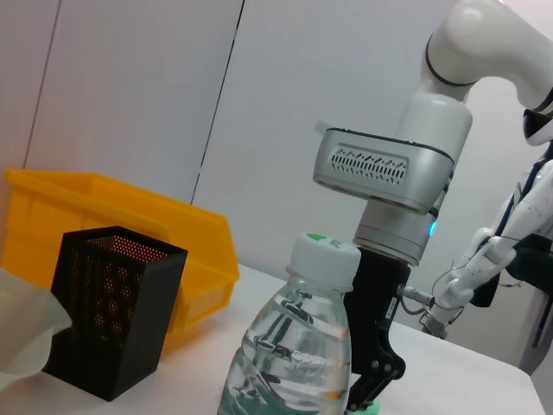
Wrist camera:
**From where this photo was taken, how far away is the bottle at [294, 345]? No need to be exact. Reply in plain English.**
The bottle at [294, 345] is at a depth of 23 centimeters.

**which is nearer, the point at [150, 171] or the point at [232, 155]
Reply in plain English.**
Out of the point at [150, 171] and the point at [232, 155], closest to the camera is the point at [150, 171].

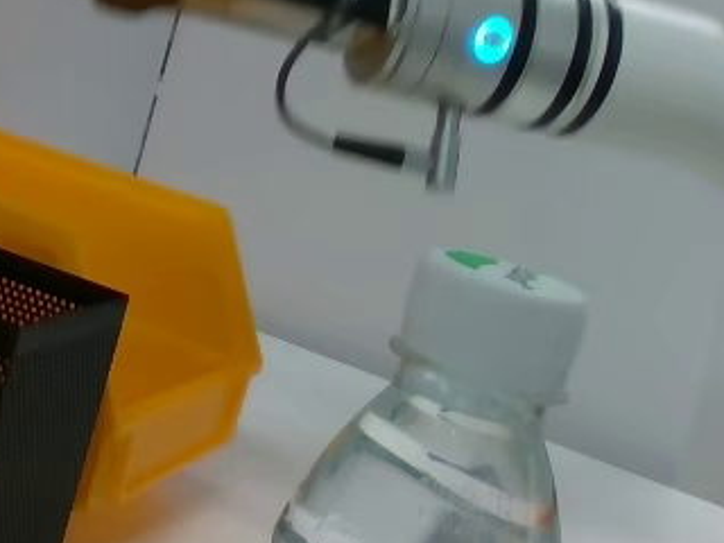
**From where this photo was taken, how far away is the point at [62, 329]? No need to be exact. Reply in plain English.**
The point at [62, 329] is at a depth of 40 centimeters.

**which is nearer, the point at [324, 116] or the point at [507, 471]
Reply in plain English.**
Out of the point at [324, 116] and the point at [507, 471], closest to the camera is the point at [507, 471].

